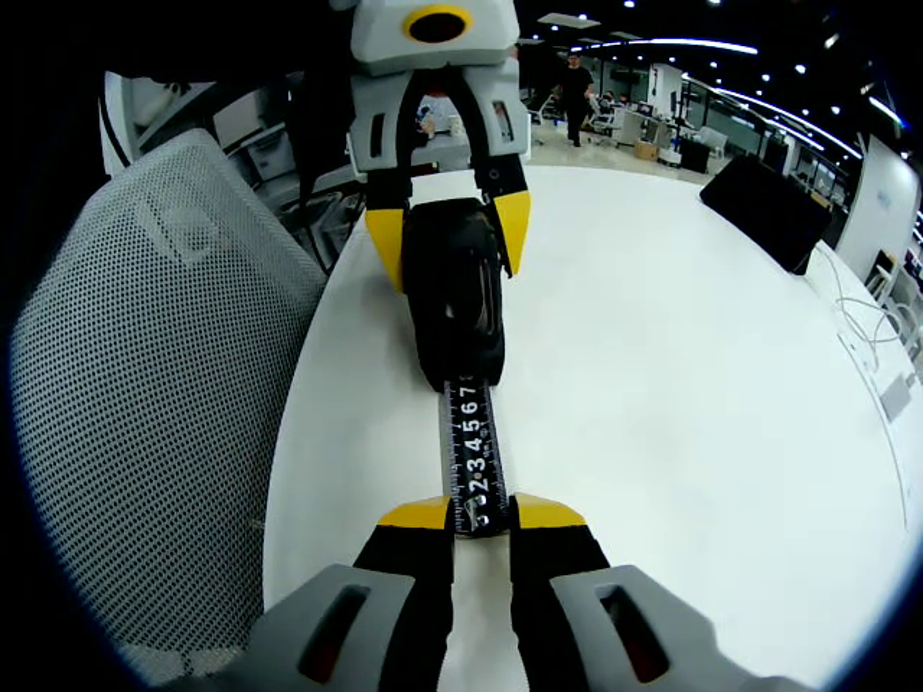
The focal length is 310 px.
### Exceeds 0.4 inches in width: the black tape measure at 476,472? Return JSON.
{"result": true}

